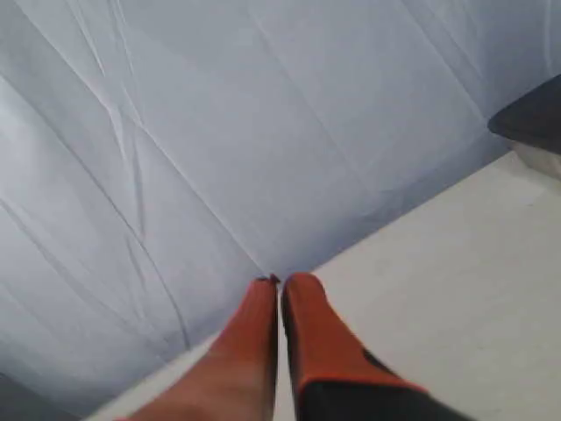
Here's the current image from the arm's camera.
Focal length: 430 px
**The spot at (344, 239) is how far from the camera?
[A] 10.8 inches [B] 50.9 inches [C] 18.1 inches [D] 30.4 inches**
[D] 30.4 inches

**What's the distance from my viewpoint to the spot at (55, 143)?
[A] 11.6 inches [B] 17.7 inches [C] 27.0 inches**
[C] 27.0 inches

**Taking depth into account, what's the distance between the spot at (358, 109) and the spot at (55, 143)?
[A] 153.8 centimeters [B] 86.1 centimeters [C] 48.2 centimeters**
[C] 48.2 centimeters

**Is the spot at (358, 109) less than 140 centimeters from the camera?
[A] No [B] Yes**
[B] Yes

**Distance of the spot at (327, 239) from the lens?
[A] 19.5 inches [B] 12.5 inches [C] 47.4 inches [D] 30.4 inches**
[D] 30.4 inches

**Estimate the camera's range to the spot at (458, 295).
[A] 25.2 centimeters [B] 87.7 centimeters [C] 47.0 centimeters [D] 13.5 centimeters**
[C] 47.0 centimeters

